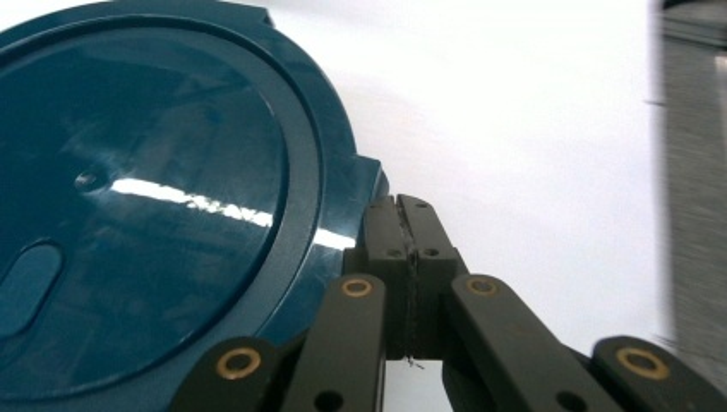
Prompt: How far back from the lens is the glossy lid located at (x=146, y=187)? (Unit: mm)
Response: 125

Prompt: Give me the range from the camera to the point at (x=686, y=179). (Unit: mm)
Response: 961

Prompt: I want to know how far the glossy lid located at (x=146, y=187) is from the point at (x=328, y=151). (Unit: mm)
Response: 63

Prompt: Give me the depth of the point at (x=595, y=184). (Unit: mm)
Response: 182

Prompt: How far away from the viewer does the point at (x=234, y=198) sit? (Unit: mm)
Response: 117

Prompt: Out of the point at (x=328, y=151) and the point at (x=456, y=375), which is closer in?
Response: point at (x=456, y=375)

